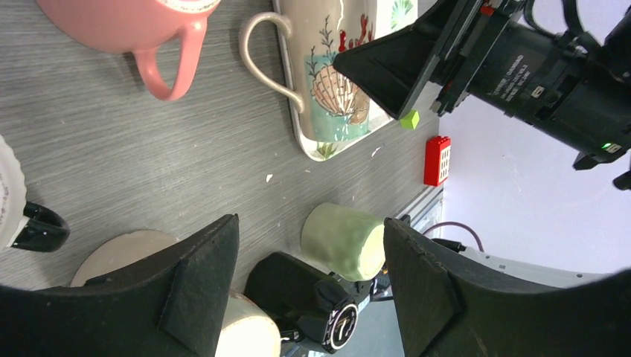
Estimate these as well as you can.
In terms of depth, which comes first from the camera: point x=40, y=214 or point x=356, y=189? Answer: point x=40, y=214
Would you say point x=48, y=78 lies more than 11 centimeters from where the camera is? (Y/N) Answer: Y
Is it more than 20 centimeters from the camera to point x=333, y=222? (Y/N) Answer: Y
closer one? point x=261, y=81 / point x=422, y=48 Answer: point x=422, y=48
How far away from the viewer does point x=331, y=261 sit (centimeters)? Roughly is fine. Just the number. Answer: 40
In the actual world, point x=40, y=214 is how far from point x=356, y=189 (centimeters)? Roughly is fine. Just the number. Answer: 39
